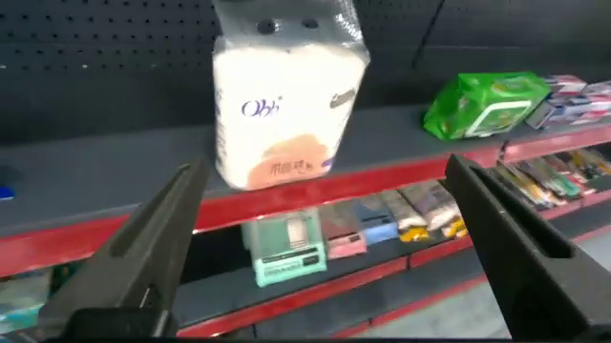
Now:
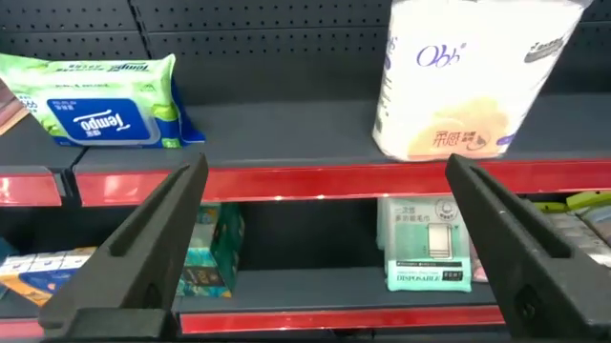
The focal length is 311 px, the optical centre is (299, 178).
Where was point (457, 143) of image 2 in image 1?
[290, 170]
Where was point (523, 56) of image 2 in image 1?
[328, 104]
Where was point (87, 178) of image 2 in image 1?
out of view
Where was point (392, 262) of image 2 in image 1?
[259, 261]
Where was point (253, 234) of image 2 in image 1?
hidden
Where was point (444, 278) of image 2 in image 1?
[304, 264]
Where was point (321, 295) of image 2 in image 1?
[194, 310]
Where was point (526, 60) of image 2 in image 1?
[331, 106]
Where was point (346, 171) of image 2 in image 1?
hidden
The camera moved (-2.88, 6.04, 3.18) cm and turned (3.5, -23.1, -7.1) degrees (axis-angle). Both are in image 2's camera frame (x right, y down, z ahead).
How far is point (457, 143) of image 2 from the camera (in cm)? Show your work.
Match in image 1: (290, 170)
Lens distortion: small
Corrected for the turn = (290, 170) rotated by (-3.5, 23.1, 7.1) degrees = (421, 196)
Parallax in y = 196 - 143 = 53 px
Pixels from centre = 196 - 178 = 18 px
Depth = (focal length × move down - pixels from centre × move ahead) / parallax = (311 × 6.04 - 18 × 3.18) / 53 = (1878.44 - 57.24) / 53 = 1821.2 / 53 = 34.4 cm
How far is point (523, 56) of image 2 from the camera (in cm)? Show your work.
Match in image 1: (328, 104)
Lens distortion: too large to triangulate
Depth ≈ 27.2 cm
